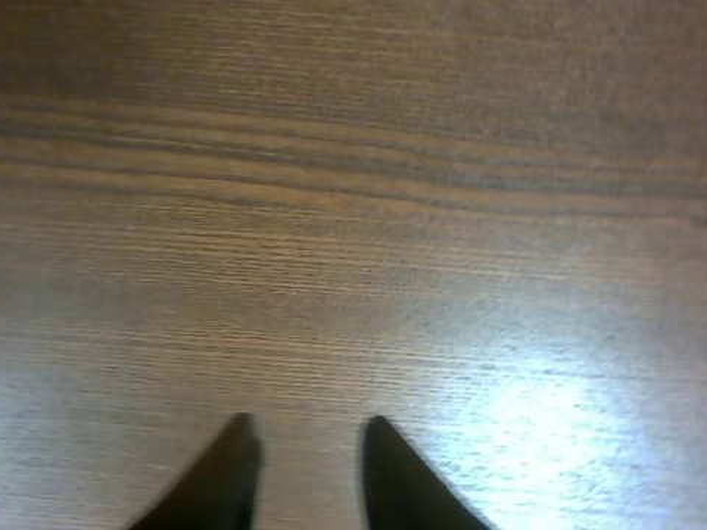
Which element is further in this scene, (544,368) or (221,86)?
(544,368)

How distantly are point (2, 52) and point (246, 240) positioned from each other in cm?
12.7

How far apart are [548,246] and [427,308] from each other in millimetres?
59

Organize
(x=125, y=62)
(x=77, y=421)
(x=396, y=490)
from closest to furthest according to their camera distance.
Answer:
(x=396, y=490)
(x=125, y=62)
(x=77, y=421)

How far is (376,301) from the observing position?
0.216m

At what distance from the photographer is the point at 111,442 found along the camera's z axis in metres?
0.220

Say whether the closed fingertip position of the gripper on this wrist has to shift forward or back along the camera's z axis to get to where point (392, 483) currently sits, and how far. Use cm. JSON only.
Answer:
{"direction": "back", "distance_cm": 2.8}

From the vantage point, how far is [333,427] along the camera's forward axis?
22.7cm

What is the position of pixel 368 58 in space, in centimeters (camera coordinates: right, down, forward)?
(0.6, -8.4, 19.5)

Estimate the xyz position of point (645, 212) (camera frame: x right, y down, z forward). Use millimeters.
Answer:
(125, -23, 217)

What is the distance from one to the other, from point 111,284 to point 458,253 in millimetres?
155

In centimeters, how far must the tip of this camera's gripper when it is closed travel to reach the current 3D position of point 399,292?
12.7

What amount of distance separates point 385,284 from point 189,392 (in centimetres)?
10.4

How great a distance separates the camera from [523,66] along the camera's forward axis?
0.200m

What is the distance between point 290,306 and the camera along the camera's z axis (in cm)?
21.3

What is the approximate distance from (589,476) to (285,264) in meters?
0.180

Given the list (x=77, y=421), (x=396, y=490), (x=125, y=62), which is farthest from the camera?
(x=77, y=421)

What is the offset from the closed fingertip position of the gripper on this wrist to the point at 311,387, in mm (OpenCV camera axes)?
(-11, 23, 128)

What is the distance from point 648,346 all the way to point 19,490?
31.0cm

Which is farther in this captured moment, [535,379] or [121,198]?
[535,379]

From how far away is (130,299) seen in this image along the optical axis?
0.207 m

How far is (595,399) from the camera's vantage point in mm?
234

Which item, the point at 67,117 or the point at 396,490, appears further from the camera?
the point at 67,117

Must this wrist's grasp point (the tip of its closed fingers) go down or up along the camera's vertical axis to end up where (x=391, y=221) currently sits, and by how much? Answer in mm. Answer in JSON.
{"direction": "up", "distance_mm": 53}

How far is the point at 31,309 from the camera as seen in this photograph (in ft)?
0.671

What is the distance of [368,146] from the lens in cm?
20.2

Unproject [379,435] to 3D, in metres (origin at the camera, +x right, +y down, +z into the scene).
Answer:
(0.004, 0.030, 0.085)
